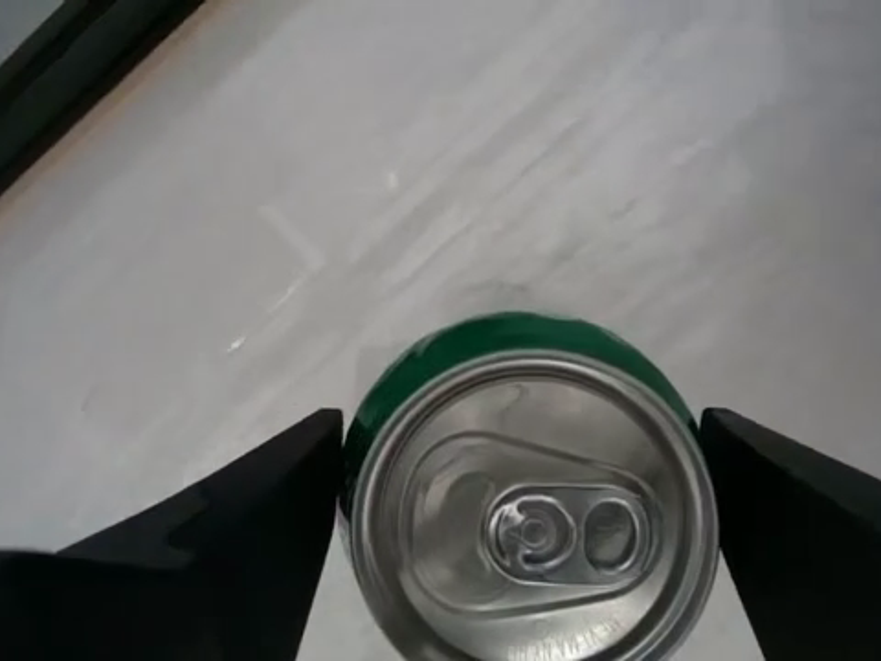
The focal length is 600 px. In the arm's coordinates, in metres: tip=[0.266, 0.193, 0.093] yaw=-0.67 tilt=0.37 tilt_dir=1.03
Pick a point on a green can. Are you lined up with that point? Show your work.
Green can: at (535, 496)
Going straight down, the gripper lands at: (493, 439)
Offset right in the picture ≈ 0.006 m
Offset up in the picture ≈ -0.006 m
Picture right, in the arm's axes = (cos(yaw), sin(yaw)) = (cos(-0.67), sin(-0.67)) = (0.784, -0.621)
Picture up, in the arm's axes = (-sin(yaw), cos(yaw)) = (0.621, 0.784)
Move = offset right × picture right + offset up × picture up = 0.006 × (0.784, -0.621) + (-0.006) × (0.621, 0.784) = (0.001, -0.008) m
Target = tip + move = (0.266, 0.193) + (0.001, -0.008) = (0.267, 0.185) m
Length of the move = √(0.001² + (-0.008)²) = 0.008 m
Lined up (within 0.02 m)? 0.008 < 0.02, so yes
